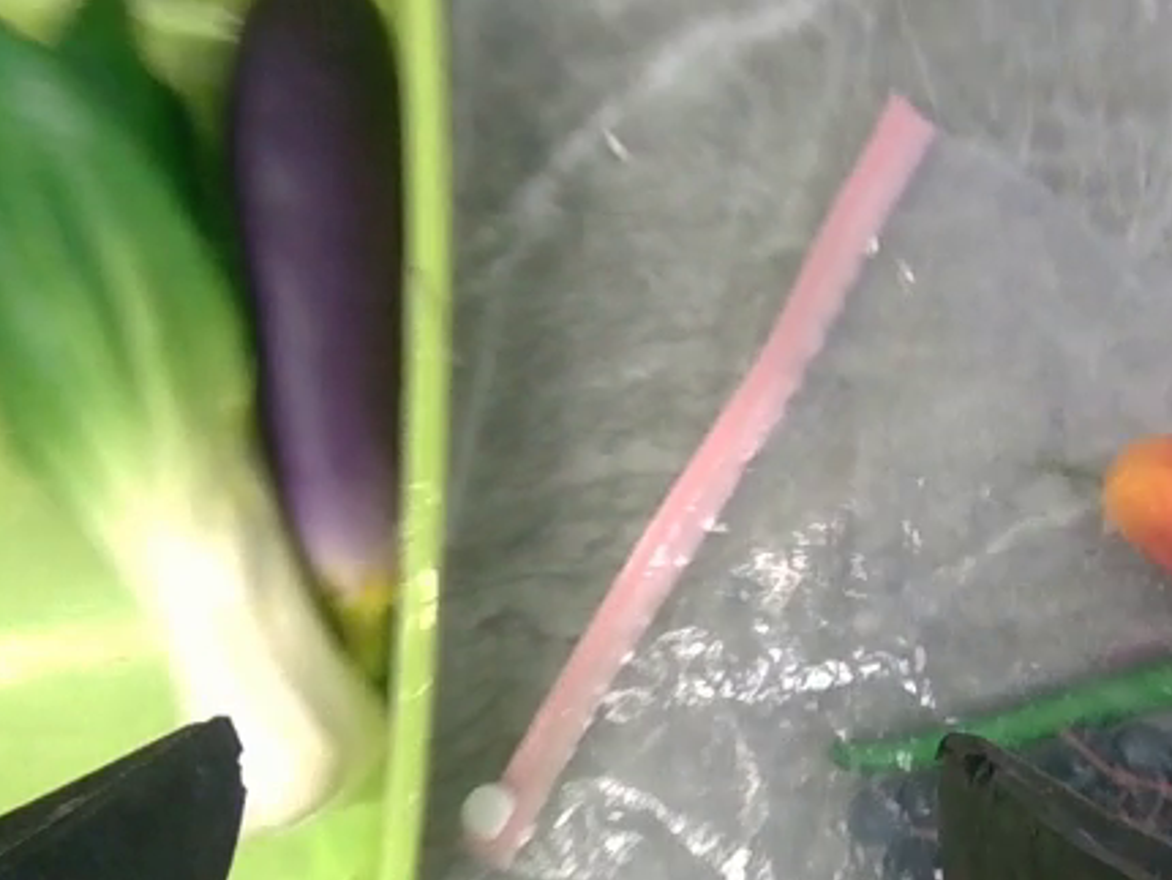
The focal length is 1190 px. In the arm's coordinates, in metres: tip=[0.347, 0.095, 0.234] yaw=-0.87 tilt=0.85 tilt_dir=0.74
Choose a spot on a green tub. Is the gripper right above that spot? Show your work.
Green tub: at (421, 363)
Going straight down, the gripper lands at: (642, 647)
Offset right in the picture ≈ -0.052 m
Offset up in the picture ≈ 0.075 m
Picture right, in the arm's axes = (cos(yaw), sin(yaw)) = (cos(-0.87), sin(-0.87)) = (0.645, -0.764)
Picture up, in the arm's axes = (-sin(yaw), cos(yaw)) = (0.764, 0.645)
Move = offset right × picture right + offset up × picture up = -0.052 × (0.645, -0.764) + 0.075 × (0.764, 0.645) = (0.024, 0.088) m
New position = tip + move = (0.347, 0.095) + (0.024, 0.088) = (0.371, 0.183) m
Length of the move = √(0.024² + 0.088²) = 0.091 m
Lined up (within 0.02 m)? 0.091 ≥ 0.02, so no
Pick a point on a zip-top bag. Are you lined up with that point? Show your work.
Zip-top bag: at (1018, 309)
Going straight down, the gripper lands at: (642, 647)
Offset right in the picture ≈ 0.117 m
Offset up in the picture ≈ 0.106 m
Picture right, in the arm's axes = (cos(yaw), sin(yaw)) = (cos(-0.87), sin(-0.87)) = (0.645, -0.764)
Picture up, in the arm's axes = (-sin(yaw), cos(yaw)) = (0.764, 0.645)
Move = offset right × picture right + offset up × picture up = 0.117 × (0.645, -0.764) + 0.106 × (0.764, 0.645) = (0.156, -0.021) m
New position = tip + move = (0.347, 0.095) + (0.156, -0.021) = (0.503, 0.074) m
Length of the move = √(0.156² + (-0.021)²) = 0.157 m
Lined up (within 0.02 m)? 0.157 ≥ 0.02, so no
